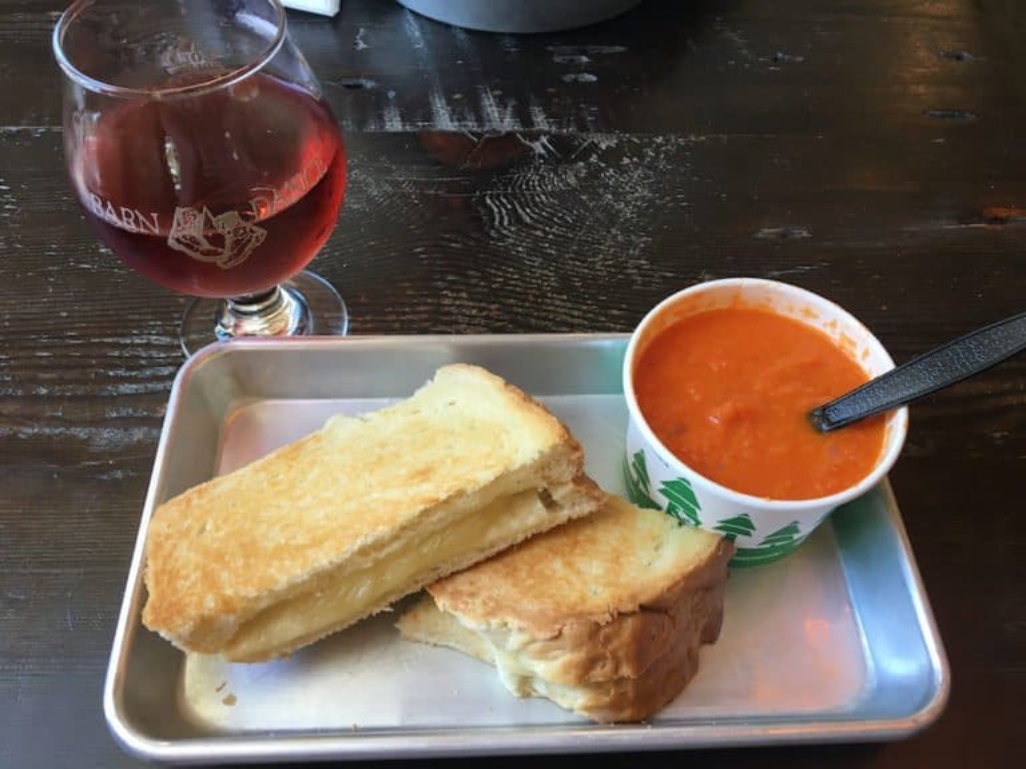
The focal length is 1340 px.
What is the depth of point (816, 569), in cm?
49.8
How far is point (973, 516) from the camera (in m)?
0.51
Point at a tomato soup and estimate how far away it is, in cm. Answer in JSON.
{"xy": [754, 403], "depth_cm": 46.6}
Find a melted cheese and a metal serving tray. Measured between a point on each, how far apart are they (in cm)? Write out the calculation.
Melted cheese: at (386, 578), depth ≈ 45.9 cm
Metal serving tray: at (452, 702), depth ≈ 45.7 cm
Offset in the image plane ≈ 4.8 cm
Depth offset = 45.9 − 45.7 = 0.2 cm
Straight-line distance = √(offset in the image plane² + depth offset²) = √(4.8² + 0.2²) = 4.8 cm
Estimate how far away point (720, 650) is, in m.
0.47
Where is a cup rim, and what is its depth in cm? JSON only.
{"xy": [727, 491], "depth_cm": 44.2}
